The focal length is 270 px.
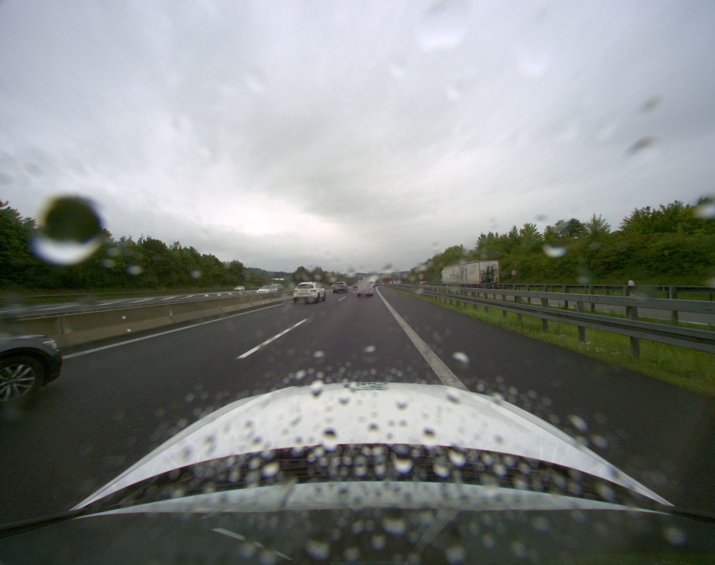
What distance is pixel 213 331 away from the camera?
8.71 m

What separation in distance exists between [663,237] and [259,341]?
29.7 meters

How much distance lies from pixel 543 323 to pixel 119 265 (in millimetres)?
57321

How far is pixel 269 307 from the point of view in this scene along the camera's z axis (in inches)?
692

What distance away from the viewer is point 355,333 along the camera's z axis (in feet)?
26.2

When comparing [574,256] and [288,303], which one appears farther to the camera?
[574,256]

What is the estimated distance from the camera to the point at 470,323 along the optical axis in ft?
31.0

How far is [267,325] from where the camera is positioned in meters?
9.77

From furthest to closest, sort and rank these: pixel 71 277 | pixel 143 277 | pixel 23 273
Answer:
pixel 143 277 > pixel 71 277 > pixel 23 273

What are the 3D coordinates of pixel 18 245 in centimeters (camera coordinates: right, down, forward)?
(-3886, -400, 3021)

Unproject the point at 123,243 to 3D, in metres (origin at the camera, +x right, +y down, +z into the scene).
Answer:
(-44.17, -6.84, 49.41)

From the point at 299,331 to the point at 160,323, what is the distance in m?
5.45

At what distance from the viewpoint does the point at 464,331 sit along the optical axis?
318 inches

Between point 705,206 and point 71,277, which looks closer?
point 705,206

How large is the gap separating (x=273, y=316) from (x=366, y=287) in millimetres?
16460

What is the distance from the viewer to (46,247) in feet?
121

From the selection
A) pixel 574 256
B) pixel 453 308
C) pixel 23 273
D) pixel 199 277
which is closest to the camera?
pixel 453 308

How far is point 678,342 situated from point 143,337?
11.9 meters

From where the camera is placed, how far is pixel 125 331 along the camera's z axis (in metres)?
8.03

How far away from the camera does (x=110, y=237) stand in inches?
1709

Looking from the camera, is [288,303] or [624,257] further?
[624,257]

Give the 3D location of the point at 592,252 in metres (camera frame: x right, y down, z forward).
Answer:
(22.52, -2.74, 26.19)

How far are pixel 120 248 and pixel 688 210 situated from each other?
247 feet
